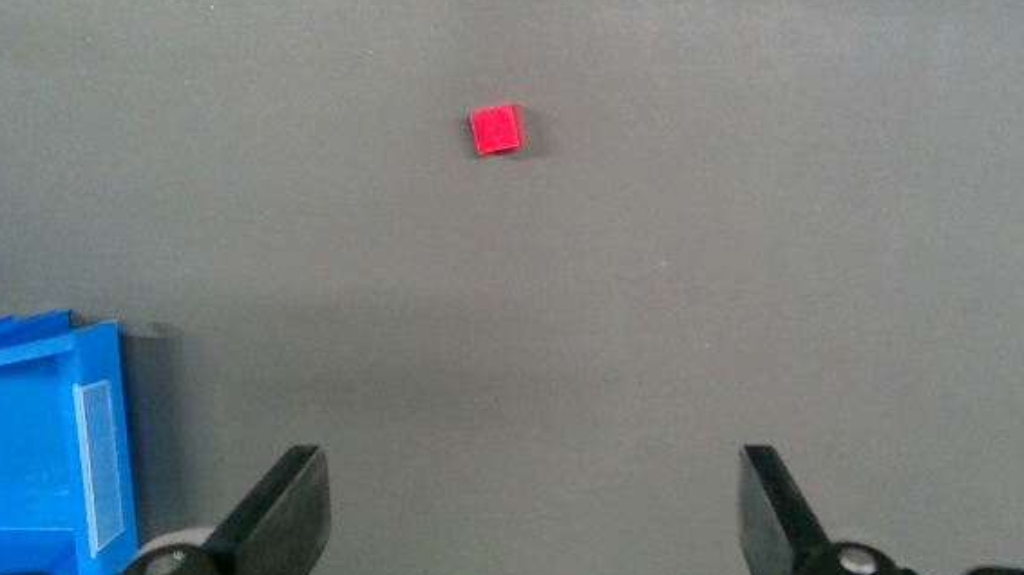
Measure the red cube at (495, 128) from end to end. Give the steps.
Physical span ≈ 4.0 cm
Endpoints: (491, 105), (501, 153)
Span in pixels = √((501 − 491)² + (153 − 105)²) = 49 px
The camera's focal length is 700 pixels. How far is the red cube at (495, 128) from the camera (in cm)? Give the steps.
Depth = focal length × physical span / span in pixels = 700 × 4.0 / 49 = 57.1 cm
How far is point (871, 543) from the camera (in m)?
0.67
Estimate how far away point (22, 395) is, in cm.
66.6
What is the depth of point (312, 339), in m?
0.65
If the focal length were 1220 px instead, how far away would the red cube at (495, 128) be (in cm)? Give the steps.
Depth = focal length × physical span / span in pixels = 1220 × 4.0 / 49 = 99.6 cm
